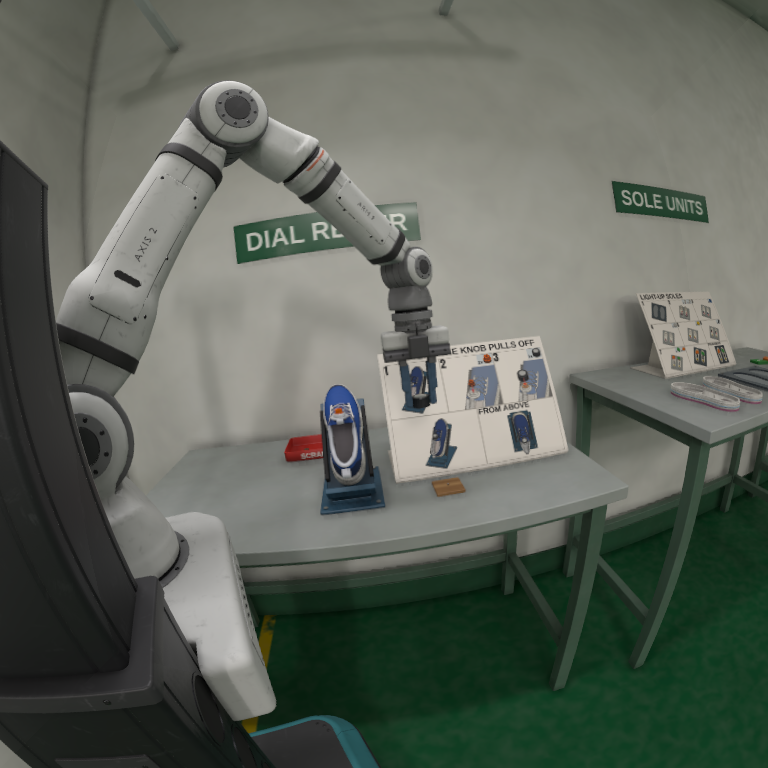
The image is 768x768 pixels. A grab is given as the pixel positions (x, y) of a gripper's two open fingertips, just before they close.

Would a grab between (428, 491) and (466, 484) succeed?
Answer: Yes

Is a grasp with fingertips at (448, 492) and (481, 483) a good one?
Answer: No

